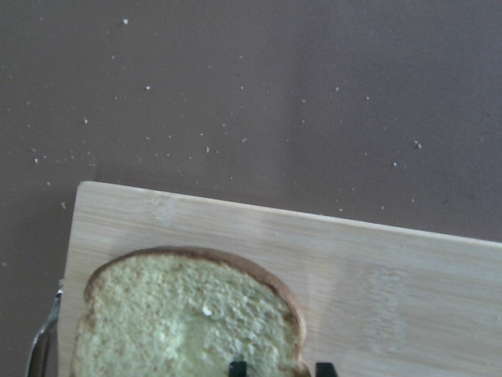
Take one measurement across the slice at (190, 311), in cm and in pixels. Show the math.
Actual size ≈ 9.9 cm
Edges: (87, 311), (300, 311)
Apparent size = 300 − 87 = 213 px
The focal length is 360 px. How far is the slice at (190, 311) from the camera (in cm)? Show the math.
Depth = focal length × actual size / apparent size = 360 × 9.9 / 213 = 16.7 cm
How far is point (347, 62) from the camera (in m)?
0.183
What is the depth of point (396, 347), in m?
0.158
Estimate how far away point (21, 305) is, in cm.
22.2
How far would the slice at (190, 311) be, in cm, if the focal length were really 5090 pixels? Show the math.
Depth = focal length × actual size / apparent size = 5090 × 9.9 / 213 = 236.6 cm
